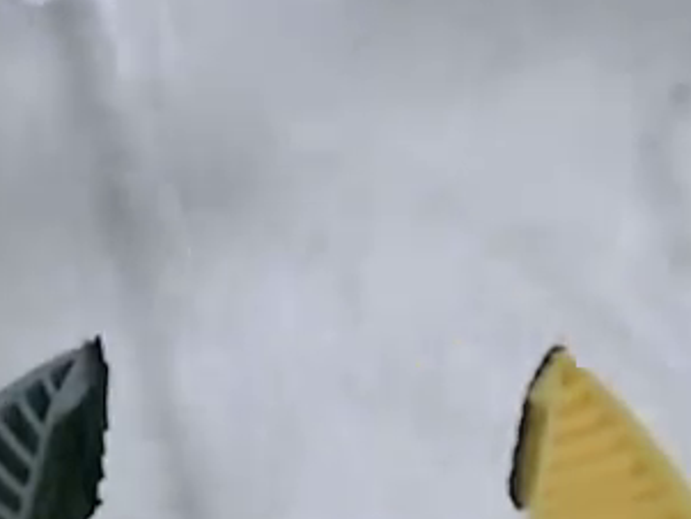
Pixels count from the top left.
how far away is the point at <92, 262> from the camera in this shot
Use m. Answer in a sentence. -> It's roughly 0.163 m from the lens.
Estimate how far from the lens the point at <469, 152> is. Use m. Tell me briefly. -> Around 0.165 m.
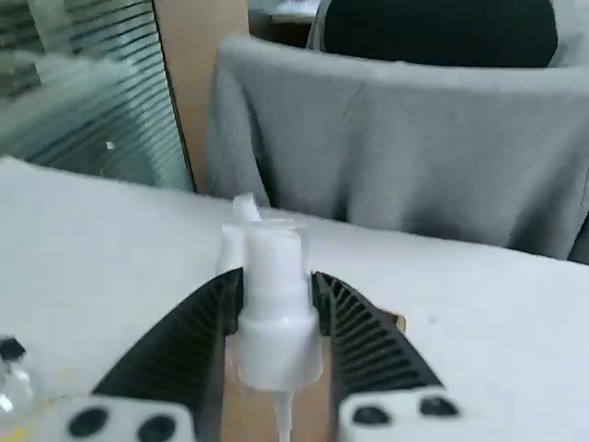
how far away is the point at <367, 266> from the camera in this shot
Use m. Answer in a sentence. -> It's roughly 0.449 m from the lens.
Estimate how far from the lens the point at <560, 171> is. Use m. Tell me briefly. -> Around 0.451 m.
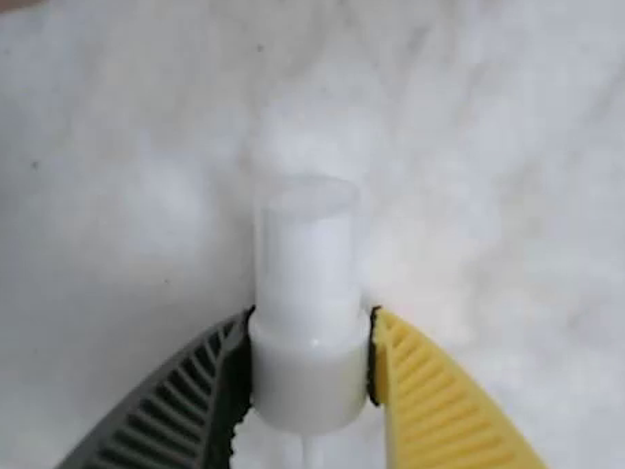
how far away is the point at <363, 62> from the camera in this shot
Use m. Answer in a sentence. -> It's roughly 0.103 m from the lens.
Estimate how far from the lens the point at <329, 118> is. Use m. Tell me briefly. -> Around 0.107 m.
